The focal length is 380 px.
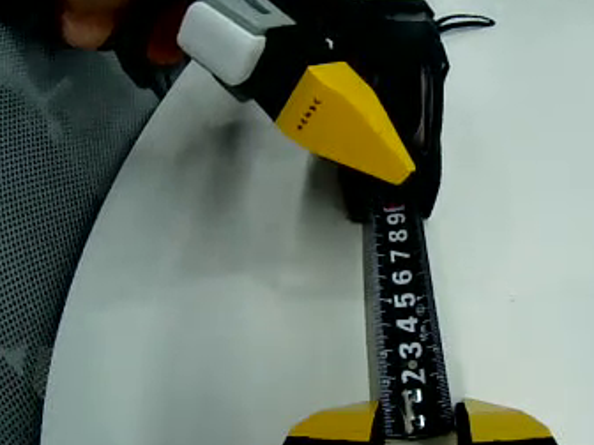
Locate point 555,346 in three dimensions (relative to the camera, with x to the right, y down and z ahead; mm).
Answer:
(96, 50, 113)

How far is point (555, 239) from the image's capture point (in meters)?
0.139

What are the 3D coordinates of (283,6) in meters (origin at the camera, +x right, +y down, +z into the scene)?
(-0.013, -0.107, 0.167)

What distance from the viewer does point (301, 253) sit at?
0.171 metres

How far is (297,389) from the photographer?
0.134 m

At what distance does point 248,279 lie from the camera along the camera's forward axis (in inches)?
6.71

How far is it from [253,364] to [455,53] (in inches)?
10.05

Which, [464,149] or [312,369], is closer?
[312,369]

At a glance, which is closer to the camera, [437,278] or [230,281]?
[437,278]

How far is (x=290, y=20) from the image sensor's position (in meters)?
0.127

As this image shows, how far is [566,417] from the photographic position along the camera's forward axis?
3.78 inches

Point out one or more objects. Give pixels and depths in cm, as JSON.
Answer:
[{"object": "black tape measure case", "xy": [421, 78], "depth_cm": 12.5}, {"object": "blade", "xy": [400, 306], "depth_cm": 12.8}]

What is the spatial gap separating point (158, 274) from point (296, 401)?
0.099m

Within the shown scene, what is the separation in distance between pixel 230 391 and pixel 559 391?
0.128 metres

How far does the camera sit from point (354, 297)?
0.151 metres

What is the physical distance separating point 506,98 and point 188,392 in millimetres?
246

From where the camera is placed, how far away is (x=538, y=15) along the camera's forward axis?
0.921 feet

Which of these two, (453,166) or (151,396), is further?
(453,166)
